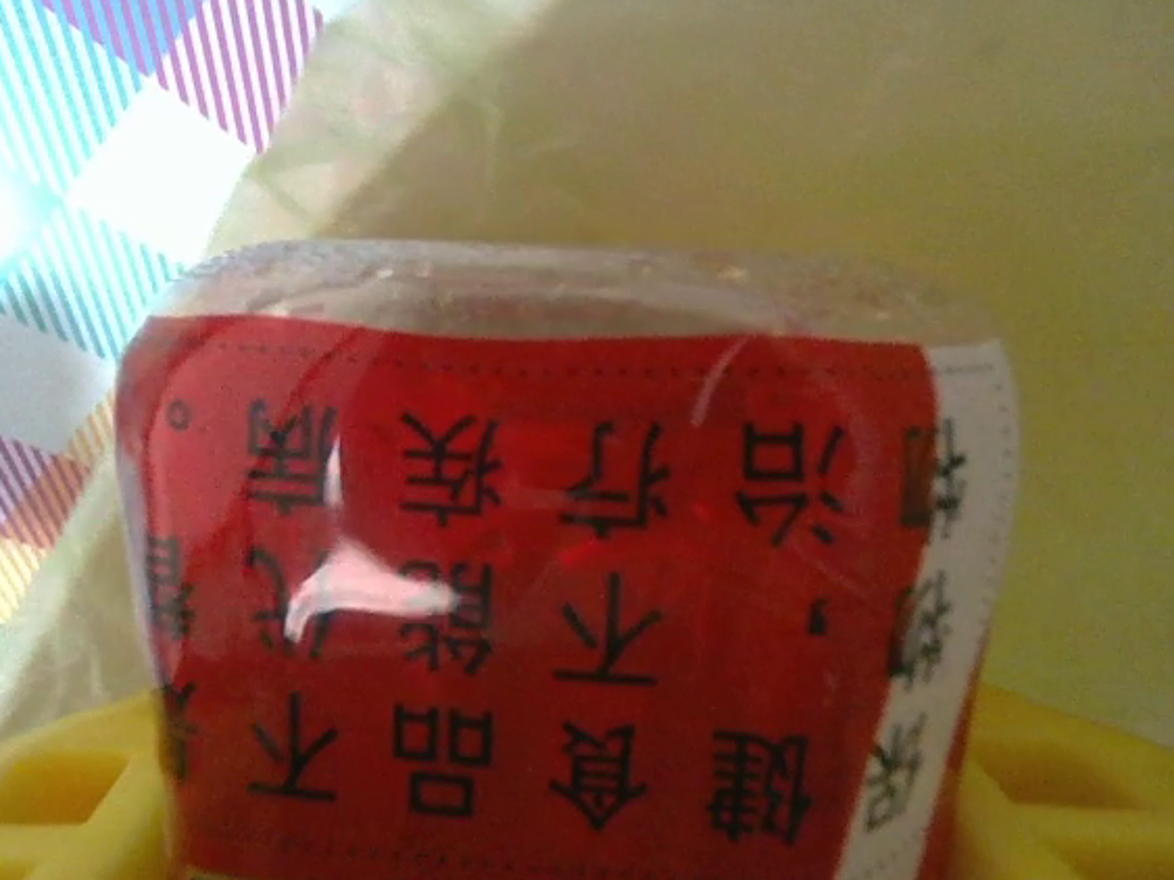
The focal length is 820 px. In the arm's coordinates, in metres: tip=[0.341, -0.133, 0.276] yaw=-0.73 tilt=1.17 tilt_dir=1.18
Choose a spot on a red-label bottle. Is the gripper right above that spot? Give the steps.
Red-label bottle: at (561, 601)
Where the gripper would land: (543, 701)
Offset right in the picture ≈ 0.028 m
Offset up in the picture ≈ -0.004 m
Picture right, in the arm's axes = (cos(yaw), sin(yaw)) = (cos(-0.73), sin(-0.73)) = (0.745, -0.667)
Picture up, in the arm's axes = (-sin(yaw), cos(yaw)) = (0.667, 0.745)
Move = offset right × picture right + offset up × picture up = 0.028 × (0.745, -0.667) + (-0.004) × (0.667, 0.745) = (0.018, -0.022) m
Target = tip + move = (0.341, -0.133) + (0.018, -0.022) = (0.359, -0.155) m
Length of the move = √(0.018² + (-0.022)²) = 0.028 m
Lined up (within 0.02 m)? 0.028 ≥ 0.02, so no
